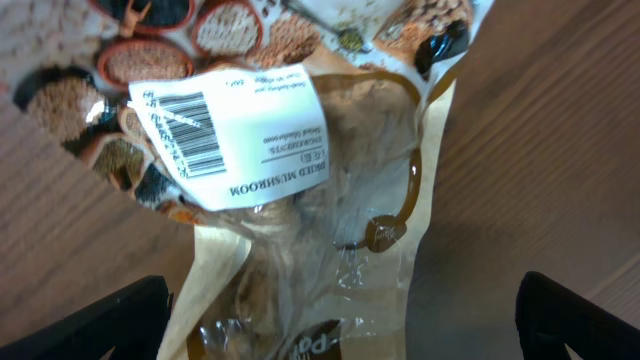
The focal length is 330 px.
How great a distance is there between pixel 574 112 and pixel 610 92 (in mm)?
26

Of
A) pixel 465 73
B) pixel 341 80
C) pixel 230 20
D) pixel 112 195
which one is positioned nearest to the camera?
pixel 230 20

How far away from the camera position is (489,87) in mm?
163

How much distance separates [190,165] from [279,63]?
0.040 metres

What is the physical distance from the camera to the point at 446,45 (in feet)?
0.384

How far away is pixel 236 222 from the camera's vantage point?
0.326 feet

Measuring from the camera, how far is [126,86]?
0.272 feet

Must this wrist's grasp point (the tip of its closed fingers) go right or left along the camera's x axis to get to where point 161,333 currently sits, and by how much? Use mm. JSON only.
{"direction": "left", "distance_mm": 47}

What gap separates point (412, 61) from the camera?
0.389 feet

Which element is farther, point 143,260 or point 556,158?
point 556,158

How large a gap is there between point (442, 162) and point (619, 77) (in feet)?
0.390

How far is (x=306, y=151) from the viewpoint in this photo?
0.097 m

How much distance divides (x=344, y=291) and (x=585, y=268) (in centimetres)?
19.1

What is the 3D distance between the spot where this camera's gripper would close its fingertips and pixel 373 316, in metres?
0.110

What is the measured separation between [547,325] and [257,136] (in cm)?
8.3

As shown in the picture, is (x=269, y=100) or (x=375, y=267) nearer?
(x=269, y=100)

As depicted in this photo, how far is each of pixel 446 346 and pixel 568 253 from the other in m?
0.107

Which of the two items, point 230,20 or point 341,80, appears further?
point 341,80

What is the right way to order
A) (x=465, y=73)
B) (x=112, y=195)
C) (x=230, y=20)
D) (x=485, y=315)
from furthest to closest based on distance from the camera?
(x=485, y=315) > (x=465, y=73) > (x=112, y=195) > (x=230, y=20)

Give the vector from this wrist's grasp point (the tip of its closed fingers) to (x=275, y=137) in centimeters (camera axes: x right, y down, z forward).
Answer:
(-1.2, -4.6, -0.3)

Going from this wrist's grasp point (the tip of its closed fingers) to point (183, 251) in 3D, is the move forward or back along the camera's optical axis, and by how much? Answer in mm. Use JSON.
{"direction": "forward", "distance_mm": 53}

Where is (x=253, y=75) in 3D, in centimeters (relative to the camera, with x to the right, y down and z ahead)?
(-2.0, -3.0, 9.4)

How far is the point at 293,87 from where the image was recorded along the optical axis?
3.86 inches

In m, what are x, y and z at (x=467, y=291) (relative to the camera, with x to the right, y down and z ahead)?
(0.094, 0.072, 0.209)

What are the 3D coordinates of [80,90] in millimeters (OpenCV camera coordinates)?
(-60, -22, 79)

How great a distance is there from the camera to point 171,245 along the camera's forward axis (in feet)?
0.479

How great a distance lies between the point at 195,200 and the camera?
0.095 metres
